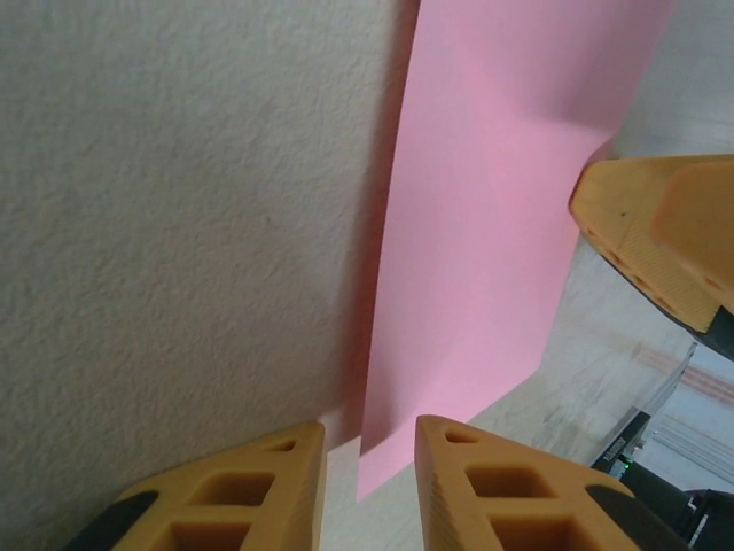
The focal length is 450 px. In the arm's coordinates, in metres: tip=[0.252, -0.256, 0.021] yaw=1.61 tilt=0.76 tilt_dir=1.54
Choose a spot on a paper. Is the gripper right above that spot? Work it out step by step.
Paper: pixel (493, 207)
Going straight down, the gripper lands at: (346, 419)
Gap right in the image ≈ 0.045 m
Gap up in the image ≈ 0.038 m
Image right, in the arm's axes = (cos(yaw), sin(yaw)) = (cos(1.61), sin(1.61)) = (-0.039, 0.999)
Image up, in the arm's axes = (-sin(yaw), cos(yaw)) = (-0.999, -0.039)
Move = gap right × image right + gap up × image up = 0.045 × (-0.039, 0.999) + 0.038 × (-0.999, -0.039) = (-0.040, 0.043) m
New position = tip + move = (0.252, -0.256) + (-0.040, 0.043) = (0.212, -0.213) m
Distance to move = √((-0.040)² + 0.043²) = 0.059 m
Lined up (within 0.02 m)? 0.059 ≥ 0.02, so no
